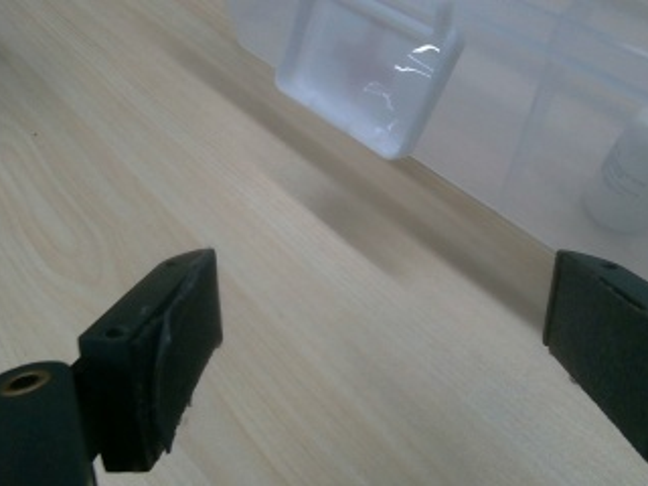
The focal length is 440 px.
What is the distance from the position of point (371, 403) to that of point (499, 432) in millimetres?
48

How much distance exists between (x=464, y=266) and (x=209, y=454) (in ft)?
0.42

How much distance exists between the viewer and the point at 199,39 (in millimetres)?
290

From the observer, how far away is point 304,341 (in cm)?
18.6

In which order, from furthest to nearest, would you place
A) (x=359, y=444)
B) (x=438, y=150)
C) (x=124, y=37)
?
(x=124, y=37)
(x=438, y=150)
(x=359, y=444)

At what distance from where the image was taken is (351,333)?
0.605ft

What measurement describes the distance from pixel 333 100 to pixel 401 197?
6.4 cm

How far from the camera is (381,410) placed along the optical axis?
0.17m

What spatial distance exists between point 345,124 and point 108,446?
0.427ft

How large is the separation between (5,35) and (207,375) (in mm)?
303

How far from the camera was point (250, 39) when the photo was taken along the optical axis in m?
0.28

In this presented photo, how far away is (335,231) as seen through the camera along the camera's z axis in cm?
20.8

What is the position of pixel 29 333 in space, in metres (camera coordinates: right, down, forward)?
(-0.136, 0.042, 0.207)

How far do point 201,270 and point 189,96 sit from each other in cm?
20.8

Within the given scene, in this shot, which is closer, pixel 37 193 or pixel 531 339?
pixel 531 339

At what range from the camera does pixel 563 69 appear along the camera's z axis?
0.20 metres

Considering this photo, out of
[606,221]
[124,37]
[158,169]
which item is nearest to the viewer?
[606,221]

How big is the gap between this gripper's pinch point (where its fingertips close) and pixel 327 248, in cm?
9.4

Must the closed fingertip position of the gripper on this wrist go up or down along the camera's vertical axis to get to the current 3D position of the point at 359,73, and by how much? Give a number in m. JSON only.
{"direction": "up", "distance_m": 0.069}

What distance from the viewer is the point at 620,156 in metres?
0.17

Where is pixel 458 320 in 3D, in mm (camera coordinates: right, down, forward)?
(56, 32, 180)

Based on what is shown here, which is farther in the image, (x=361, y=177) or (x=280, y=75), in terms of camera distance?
(x=361, y=177)

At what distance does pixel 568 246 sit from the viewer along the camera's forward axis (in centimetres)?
18.8

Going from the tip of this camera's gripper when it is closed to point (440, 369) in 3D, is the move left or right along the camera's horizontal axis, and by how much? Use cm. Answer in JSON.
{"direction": "right", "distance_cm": 3.3}

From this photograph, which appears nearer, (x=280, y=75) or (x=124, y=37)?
(x=280, y=75)

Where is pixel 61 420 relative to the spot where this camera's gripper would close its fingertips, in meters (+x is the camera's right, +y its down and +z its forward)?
(-0.046, 0.016, -0.056)

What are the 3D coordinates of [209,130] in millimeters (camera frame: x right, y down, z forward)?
(-64, -63, 250)
